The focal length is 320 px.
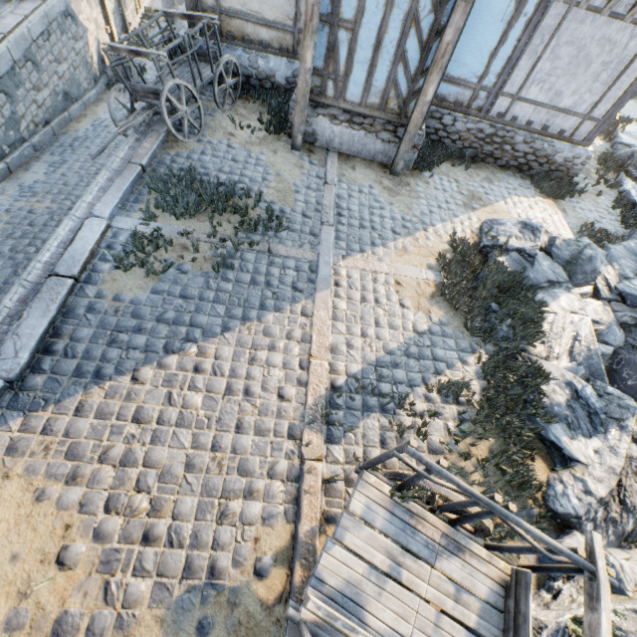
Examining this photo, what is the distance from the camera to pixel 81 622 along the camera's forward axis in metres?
3.04

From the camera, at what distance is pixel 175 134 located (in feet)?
23.0

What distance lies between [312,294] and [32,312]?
411cm

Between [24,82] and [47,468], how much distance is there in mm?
11487

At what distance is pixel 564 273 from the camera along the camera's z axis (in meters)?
6.83

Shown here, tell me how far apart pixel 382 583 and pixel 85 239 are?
6.32 m

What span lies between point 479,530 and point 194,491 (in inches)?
128

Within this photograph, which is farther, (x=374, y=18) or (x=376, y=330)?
(x=374, y=18)

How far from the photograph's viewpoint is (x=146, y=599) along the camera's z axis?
3.21 metres

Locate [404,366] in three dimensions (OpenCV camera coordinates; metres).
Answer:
(1.41, 0.79, 5.20)

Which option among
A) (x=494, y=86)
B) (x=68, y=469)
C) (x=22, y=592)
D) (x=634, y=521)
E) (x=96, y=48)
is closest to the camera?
(x=22, y=592)

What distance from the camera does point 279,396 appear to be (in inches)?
180

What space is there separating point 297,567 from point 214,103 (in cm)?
1036

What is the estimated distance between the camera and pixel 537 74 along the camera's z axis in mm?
7789

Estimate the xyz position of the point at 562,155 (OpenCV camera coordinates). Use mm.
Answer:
(6905, -4598, 9000)

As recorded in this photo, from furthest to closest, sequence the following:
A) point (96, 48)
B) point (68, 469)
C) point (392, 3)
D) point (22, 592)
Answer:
1. point (96, 48)
2. point (392, 3)
3. point (68, 469)
4. point (22, 592)

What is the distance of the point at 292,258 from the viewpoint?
6.07 metres

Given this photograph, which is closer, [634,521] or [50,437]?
[50,437]

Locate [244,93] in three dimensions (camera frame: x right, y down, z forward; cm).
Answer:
(-211, -642, 907)

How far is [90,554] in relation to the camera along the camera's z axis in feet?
10.9

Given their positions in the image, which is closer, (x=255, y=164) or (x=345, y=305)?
(x=345, y=305)

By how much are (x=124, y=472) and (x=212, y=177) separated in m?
5.83

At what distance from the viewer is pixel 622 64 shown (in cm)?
742
